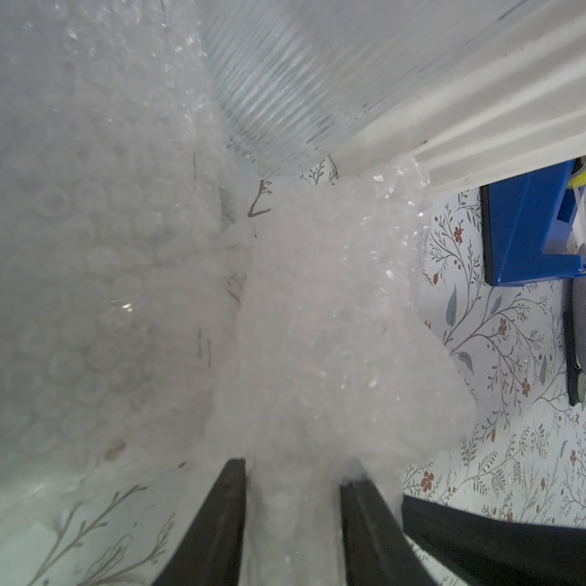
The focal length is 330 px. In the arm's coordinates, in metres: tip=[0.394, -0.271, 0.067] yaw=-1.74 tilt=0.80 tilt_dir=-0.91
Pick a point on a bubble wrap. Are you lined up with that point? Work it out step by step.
Bubble wrap: at (46, 263)
Going straight down, the gripper lands at: (305, 475)
Error right in the picture ~ -0.065 m
Error up in the picture ~ 0.060 m
Picture right, in the arm's axes = (cos(yaw), sin(yaw)) = (cos(-1.74), sin(-1.74)) = (-0.168, -0.986)
Picture up, in the arm's axes = (-sin(yaw), cos(yaw)) = (0.986, -0.168)
Move = error right * picture right + error up * picture up = -0.065 * (-0.168, -0.986) + 0.060 * (0.986, -0.168) = (0.070, 0.054) m
Goal = tip + move = (0.394, -0.271) + (0.070, 0.054) = (0.464, -0.217) m
Distance to move = sqrt(0.070**2 + 0.054**2) = 0.088 m
Lined up (within 0.02 m)? 0.088 >= 0.02, so no
